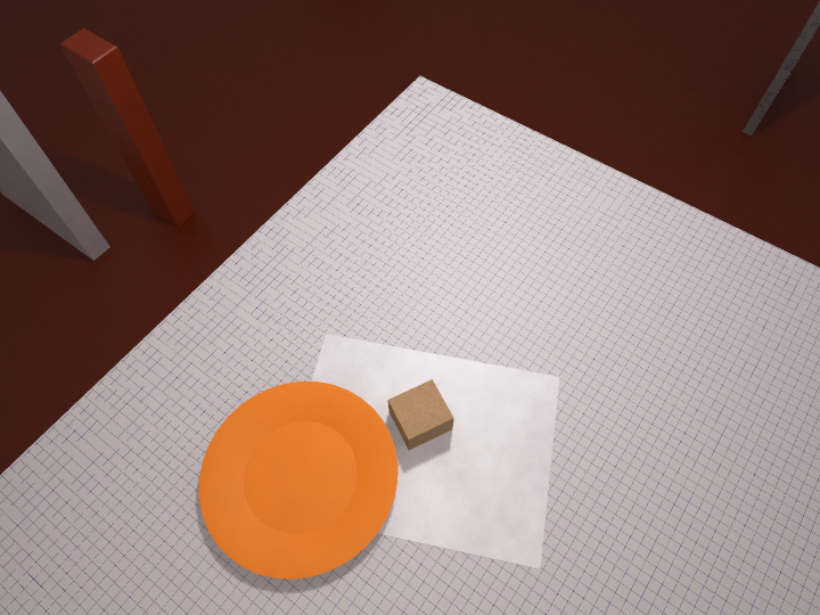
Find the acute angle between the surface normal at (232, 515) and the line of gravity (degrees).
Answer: 13°.
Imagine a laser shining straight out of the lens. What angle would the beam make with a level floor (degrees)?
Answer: 59°.
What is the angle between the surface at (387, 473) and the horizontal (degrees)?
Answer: 11°.
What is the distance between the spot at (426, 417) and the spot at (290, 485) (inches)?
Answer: 8.1 in.
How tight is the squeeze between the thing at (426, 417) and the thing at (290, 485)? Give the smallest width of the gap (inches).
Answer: 0.6 in.
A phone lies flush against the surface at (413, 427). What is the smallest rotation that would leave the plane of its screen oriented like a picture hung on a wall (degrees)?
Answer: 90°.
